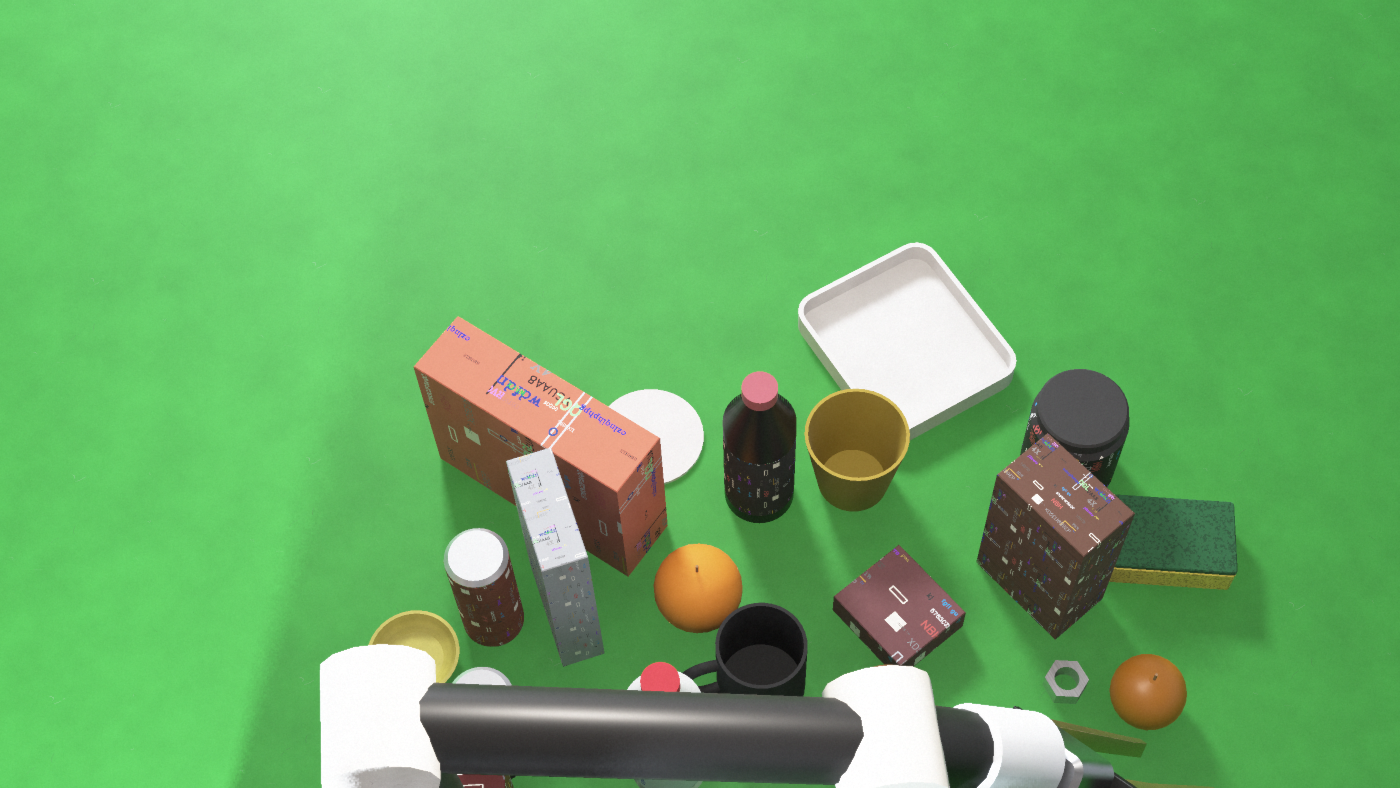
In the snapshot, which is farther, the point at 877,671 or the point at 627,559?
the point at 627,559

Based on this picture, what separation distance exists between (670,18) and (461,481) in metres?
0.569

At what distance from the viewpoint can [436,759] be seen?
1.109 m

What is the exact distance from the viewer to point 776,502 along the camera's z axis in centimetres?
172.5

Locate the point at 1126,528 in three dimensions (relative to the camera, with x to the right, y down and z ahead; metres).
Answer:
(0.343, 0.108, 1.578)

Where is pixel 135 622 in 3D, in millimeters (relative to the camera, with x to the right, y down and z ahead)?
(-494, 200, 1719)

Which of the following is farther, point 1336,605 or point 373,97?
point 373,97

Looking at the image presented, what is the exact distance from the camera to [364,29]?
204.5 centimetres

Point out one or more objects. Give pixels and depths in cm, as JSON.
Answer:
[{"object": "nut", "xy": [1067, 670], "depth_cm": 166.7}, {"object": "bottle", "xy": [759, 450], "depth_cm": 163.6}]

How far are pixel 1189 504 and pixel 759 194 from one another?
518 mm

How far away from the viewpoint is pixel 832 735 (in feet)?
3.772

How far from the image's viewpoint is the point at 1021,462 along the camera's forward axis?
1.586 metres

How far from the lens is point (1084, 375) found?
1697 mm

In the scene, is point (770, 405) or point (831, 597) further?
point (831, 597)

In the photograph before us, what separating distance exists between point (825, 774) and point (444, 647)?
0.615m

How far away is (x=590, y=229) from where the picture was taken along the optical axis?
6.279ft

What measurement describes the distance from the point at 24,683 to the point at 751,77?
909 millimetres

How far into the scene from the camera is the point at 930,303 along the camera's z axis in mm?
1859
